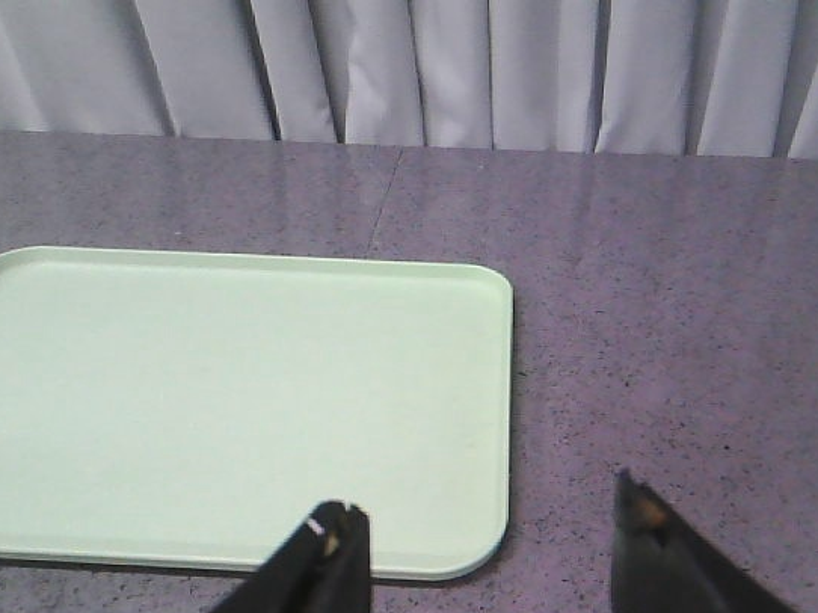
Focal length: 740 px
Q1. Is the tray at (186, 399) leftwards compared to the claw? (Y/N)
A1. Y

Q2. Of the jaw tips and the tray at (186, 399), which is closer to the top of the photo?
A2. the tray at (186, 399)

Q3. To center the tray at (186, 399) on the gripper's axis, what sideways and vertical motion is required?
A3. 17.0 cm to the left, 10.9 cm down

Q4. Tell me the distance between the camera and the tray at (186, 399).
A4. approx. 43.0 cm

